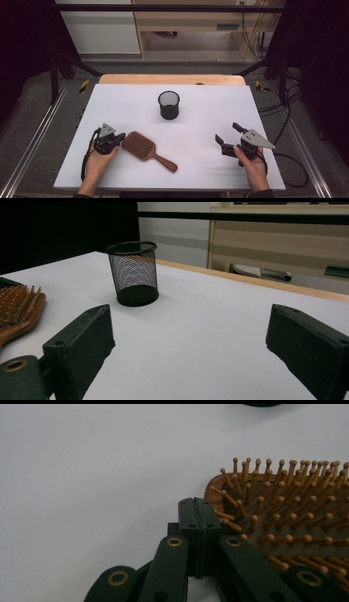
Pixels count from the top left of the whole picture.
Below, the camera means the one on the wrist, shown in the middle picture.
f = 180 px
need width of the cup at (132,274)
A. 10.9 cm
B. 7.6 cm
B
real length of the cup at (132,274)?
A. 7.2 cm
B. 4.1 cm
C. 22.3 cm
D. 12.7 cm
D
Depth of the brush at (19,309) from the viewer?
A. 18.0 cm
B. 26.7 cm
B
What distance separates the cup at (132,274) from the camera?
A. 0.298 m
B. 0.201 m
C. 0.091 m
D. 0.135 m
A
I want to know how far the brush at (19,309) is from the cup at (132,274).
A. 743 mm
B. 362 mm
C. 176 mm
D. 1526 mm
C
